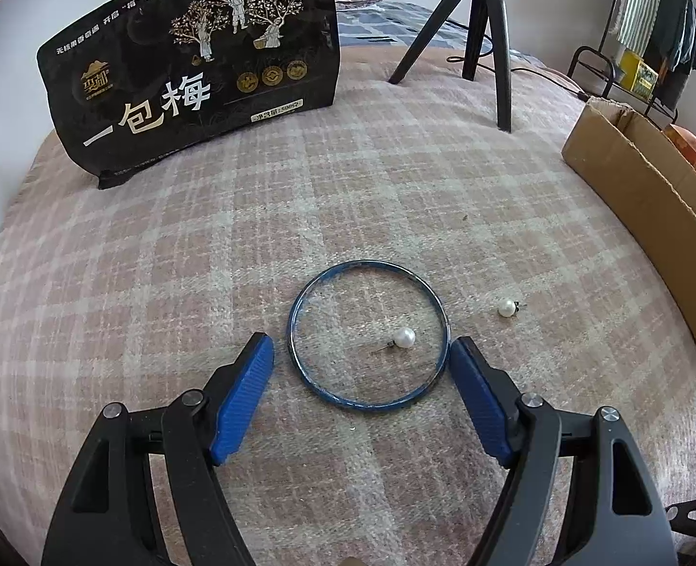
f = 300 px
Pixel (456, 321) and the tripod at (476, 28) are 318 mm apart.
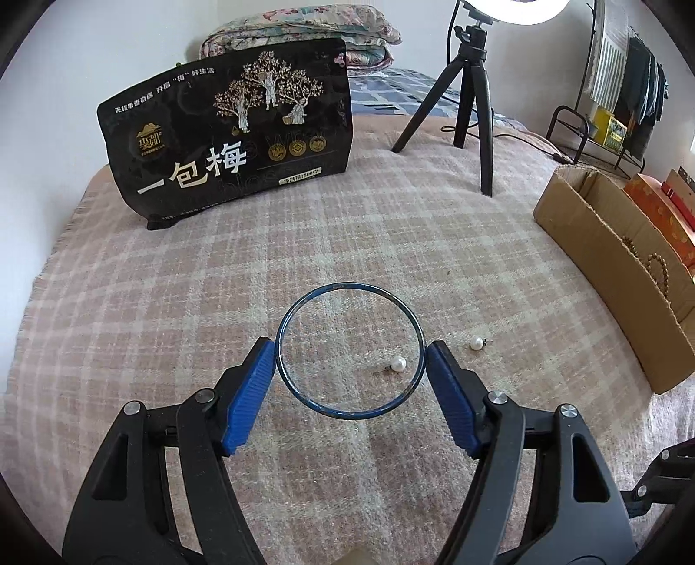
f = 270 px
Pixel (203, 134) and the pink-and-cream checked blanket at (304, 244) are 136 mm apart.
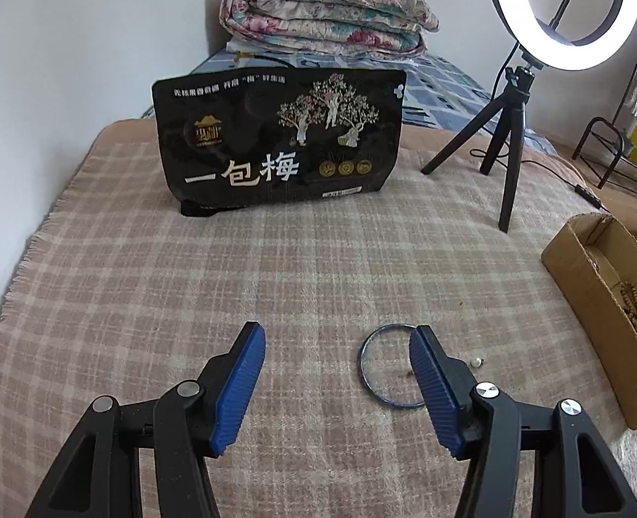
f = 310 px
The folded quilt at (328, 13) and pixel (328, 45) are 121 mm apart.
